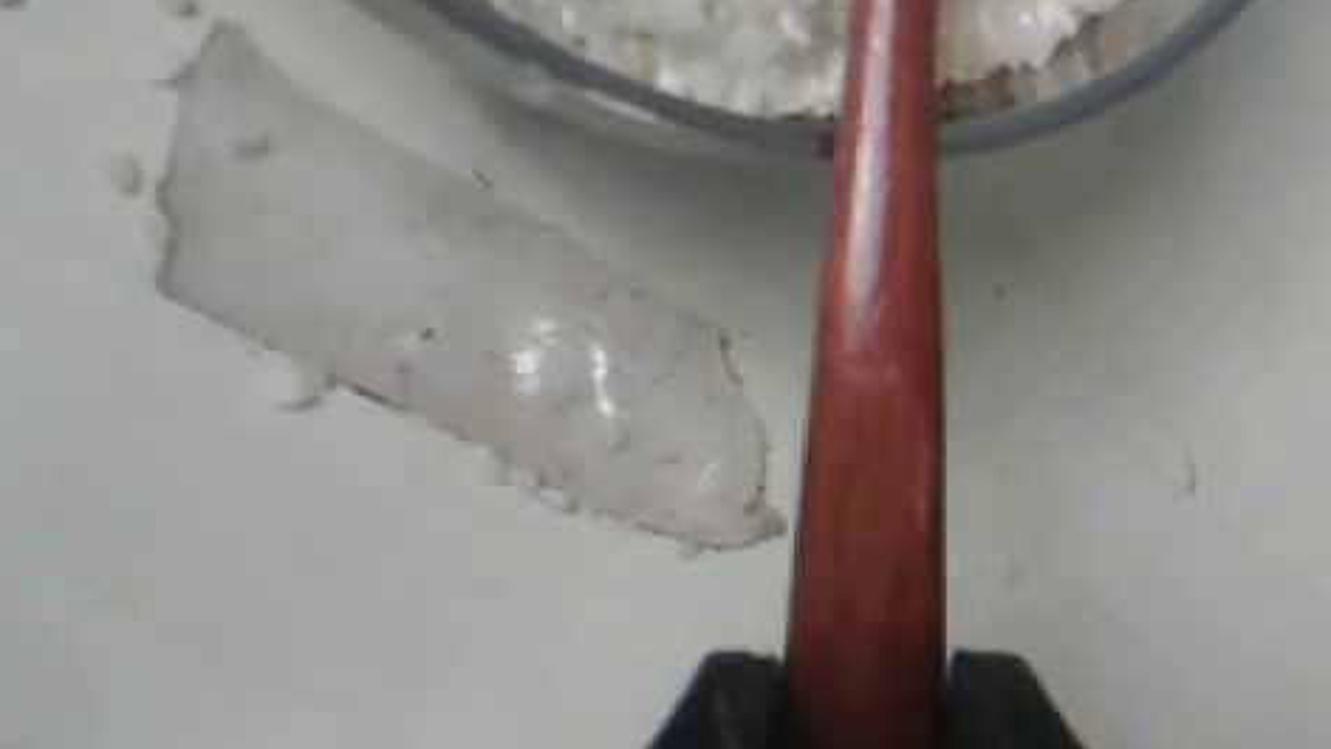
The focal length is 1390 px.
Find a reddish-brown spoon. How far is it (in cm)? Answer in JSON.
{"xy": [863, 654], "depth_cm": 10.8}
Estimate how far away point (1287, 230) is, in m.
0.238
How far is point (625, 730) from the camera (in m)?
0.186
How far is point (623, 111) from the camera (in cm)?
11.2
